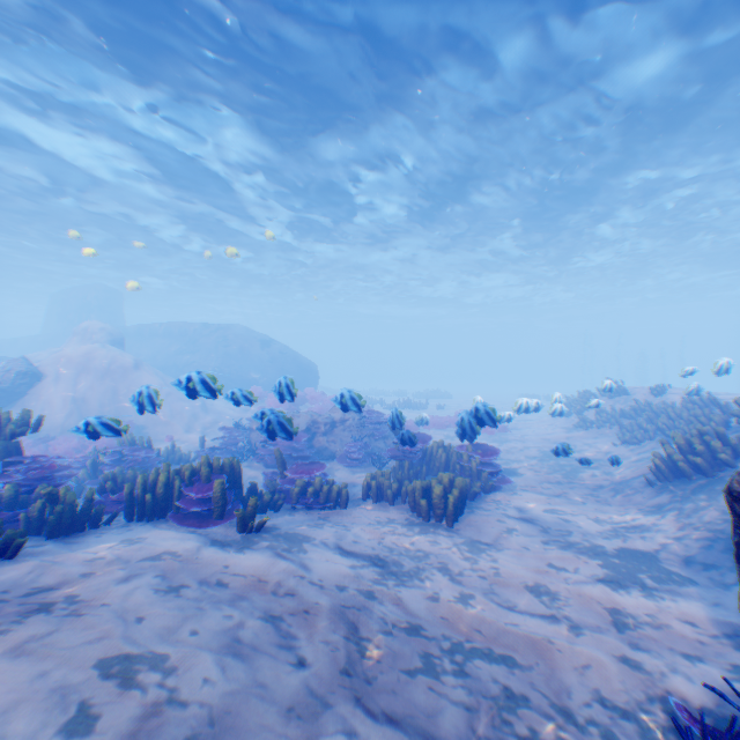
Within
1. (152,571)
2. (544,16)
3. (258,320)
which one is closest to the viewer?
(152,571)

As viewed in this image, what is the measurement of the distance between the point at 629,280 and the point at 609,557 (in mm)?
44454

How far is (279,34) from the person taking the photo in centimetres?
1079

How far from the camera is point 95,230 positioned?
85.4ft

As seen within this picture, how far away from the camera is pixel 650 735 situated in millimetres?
2902

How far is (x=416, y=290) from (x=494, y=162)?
28313 mm

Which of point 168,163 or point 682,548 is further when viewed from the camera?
point 168,163

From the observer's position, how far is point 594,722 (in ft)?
9.80

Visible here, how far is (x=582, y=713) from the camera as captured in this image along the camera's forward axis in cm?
305

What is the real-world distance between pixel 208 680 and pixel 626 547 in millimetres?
6515

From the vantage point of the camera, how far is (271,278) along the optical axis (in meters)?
39.4

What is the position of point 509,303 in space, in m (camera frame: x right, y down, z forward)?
(20.53, -9.80, 54.53)

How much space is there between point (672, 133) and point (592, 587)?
19.0 m

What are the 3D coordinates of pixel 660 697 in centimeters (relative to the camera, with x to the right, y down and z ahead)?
(258, 290, 328)

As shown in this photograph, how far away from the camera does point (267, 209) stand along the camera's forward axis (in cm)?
2264

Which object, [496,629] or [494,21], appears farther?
[494,21]

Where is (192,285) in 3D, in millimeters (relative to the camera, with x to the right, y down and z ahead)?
(-20462, -9798, 42656)

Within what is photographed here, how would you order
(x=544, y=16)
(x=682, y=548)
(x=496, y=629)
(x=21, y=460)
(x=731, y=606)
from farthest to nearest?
(x=544, y=16)
(x=21, y=460)
(x=682, y=548)
(x=731, y=606)
(x=496, y=629)

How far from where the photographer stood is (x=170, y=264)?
34250mm

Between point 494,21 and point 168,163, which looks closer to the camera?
point 494,21

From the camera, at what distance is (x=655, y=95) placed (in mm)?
13203

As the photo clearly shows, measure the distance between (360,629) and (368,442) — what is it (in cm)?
913

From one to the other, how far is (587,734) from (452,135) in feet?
58.9
